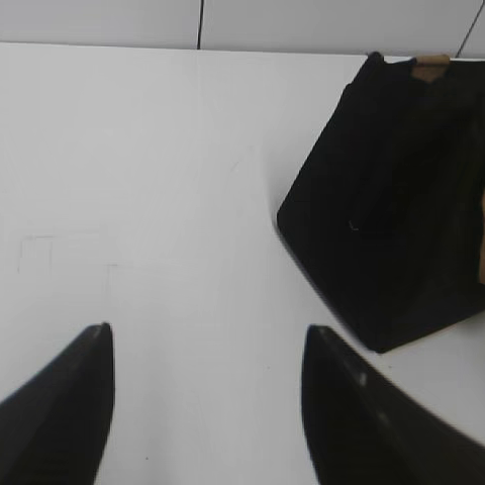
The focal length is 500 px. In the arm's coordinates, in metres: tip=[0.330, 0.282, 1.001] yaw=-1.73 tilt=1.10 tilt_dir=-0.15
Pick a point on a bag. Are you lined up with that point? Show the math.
Bag: at (400, 203)
Going straight down, the gripper lands: below the picture
Error right in the picture ≈ 0.119 m
Error up in the picture ≈ 0.159 m
Picture right, in the arm's axes = (cos(yaw), sin(yaw)) = (cos(-1.73), sin(-1.73)) = (-0.159, -0.987)
Picture up, in the arm's axes = (-sin(yaw), cos(yaw)) = (0.987, -0.159)
Move = error right × picture right + error up × picture up = 0.119 × (-0.159, -0.987) + 0.159 × (0.987, -0.159) = (0.138, -0.143) m
New position = tip + move = (0.330, 0.282) + (0.138, -0.143) = (0.468, 0.139) m
Length of the move = √(0.138² + (-0.143)²) = 0.199 m
Lined up (within 0.02 m)? 0.199 ≥ 0.02, so no
